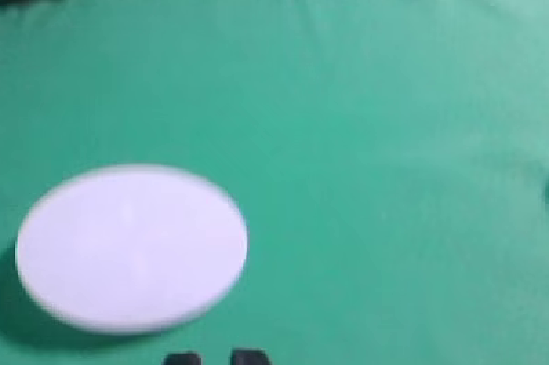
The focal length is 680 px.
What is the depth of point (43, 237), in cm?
35.7
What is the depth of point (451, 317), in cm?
29.8
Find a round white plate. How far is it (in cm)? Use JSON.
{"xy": [130, 248], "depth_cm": 35.1}
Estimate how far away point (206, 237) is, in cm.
35.4
